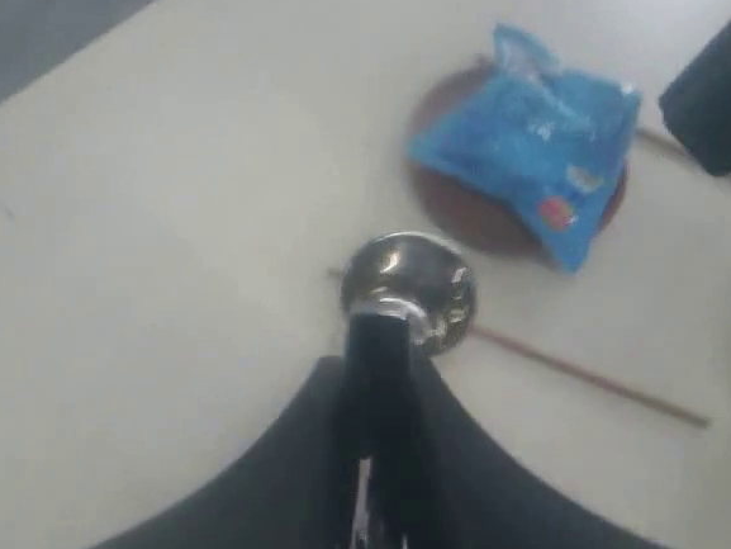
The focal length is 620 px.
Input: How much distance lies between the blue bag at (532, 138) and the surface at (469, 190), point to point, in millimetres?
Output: 52 millimetres
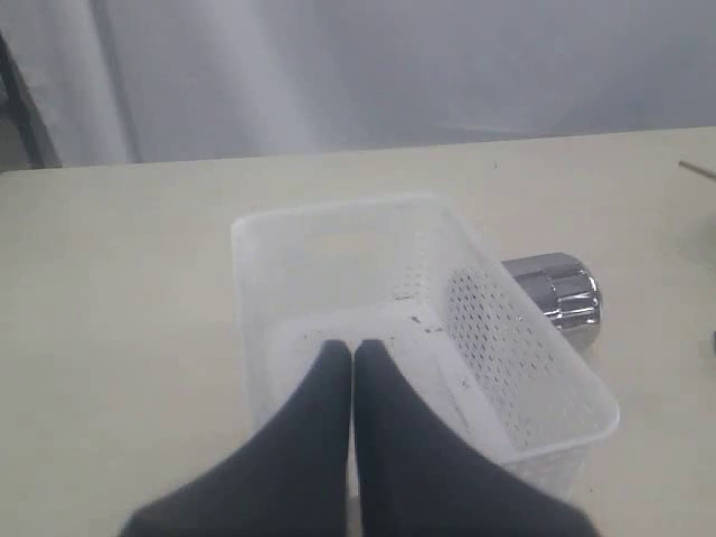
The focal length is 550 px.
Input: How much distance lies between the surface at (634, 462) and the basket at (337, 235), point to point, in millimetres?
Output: 223 millimetres
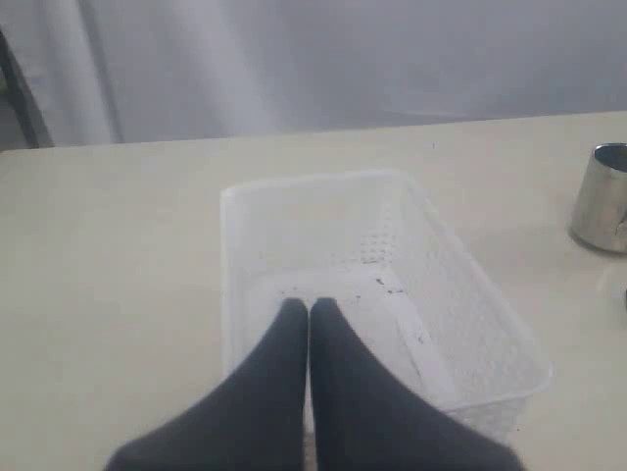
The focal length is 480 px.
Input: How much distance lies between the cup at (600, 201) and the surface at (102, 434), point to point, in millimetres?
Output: 420 millimetres
